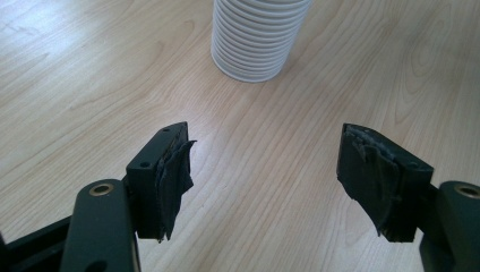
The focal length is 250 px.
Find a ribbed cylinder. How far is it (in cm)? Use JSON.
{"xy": [255, 36], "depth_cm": 18.1}
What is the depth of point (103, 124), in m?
0.186
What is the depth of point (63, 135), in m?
0.177
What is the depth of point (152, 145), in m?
0.084
